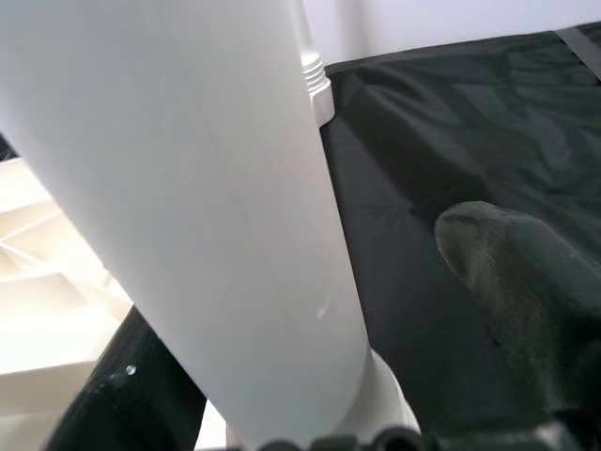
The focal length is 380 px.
> how about the point at <160, 381>, is it farther than 3 cm from the camera
[a] Yes
[b] No
a
> please estimate depth for the point at <416, 212>
[a] 71 cm
[b] 33 cm
b
> How far does the point at <545, 389> lie from the point of view of this shot?
[a] 9 cm
[b] 6 cm
b
> How much distance lies between the point at <484, 114> and the point at <115, 85>, point to point?
[a] 44 cm
[b] 67 cm
a
> Assess if the point at <239, 375> is at a larger distance from the camera than the point at <484, 114>.
[a] Yes
[b] No
b
